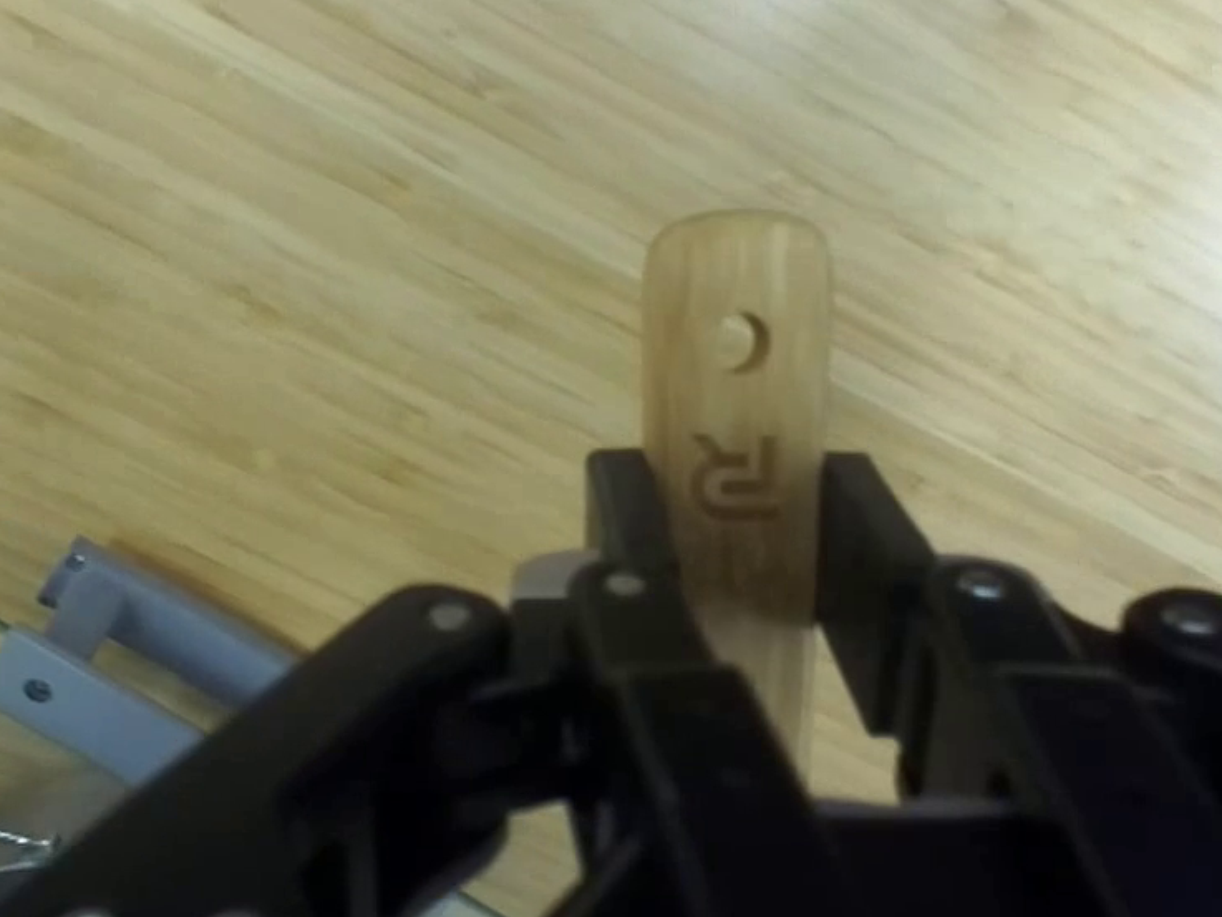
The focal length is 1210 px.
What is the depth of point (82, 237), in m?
0.328
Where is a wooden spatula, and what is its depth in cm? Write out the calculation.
Pixel: (740, 262)
Opposite edges: (658, 486), (817, 490)
Size in pixels = sqrt((817 - 658)^2 + (490 - 486)^2) = 159 px
True size ≈ 2.1 cm
Depth = focal length * true size / size in pixels = 1210 * 2.1 / 159 = 16.0 cm
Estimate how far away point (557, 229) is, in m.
0.327
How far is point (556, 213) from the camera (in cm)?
32.6
